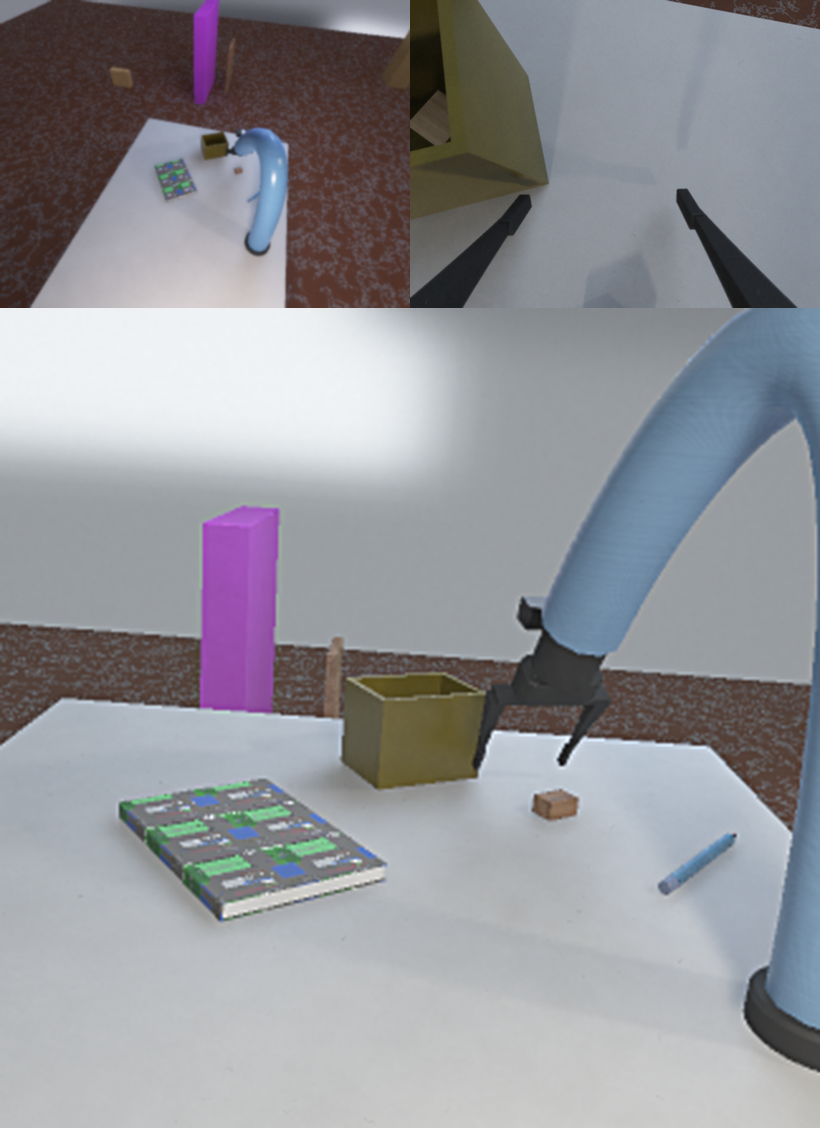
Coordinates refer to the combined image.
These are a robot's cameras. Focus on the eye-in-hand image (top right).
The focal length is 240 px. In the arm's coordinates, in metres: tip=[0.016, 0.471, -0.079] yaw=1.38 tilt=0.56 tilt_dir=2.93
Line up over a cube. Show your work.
Cube: at (433, 120)
Where the gripper would land: (605, 199)
Error right in the picture ~ -0.095 m
Error up in the picture ~ 0.046 m
Picture right, in the arm's axes = (cos(yaw), sin(yaw)) = (cos(1.38), sin(1.38)) = (0.190, 0.982)
Picture up, in the arm's axes = (-sin(yaw), cos(yaw)) = (-0.982, 0.190)
Move = error right * picture right + error up * picture up = -0.095 * (0.190, 0.982) + 0.046 * (-0.982, 0.190) = (-0.063, -0.085) m
Goal = tip + move = (0.016, 0.471) + (-0.063, -0.085) = (-0.047, 0.386) m
Length of the move = sqrt((-0.063)**2 + (-0.085)**2) = 0.106 m
Lined up already (within 0.02 m)? 0.106 >= 0.02, so no
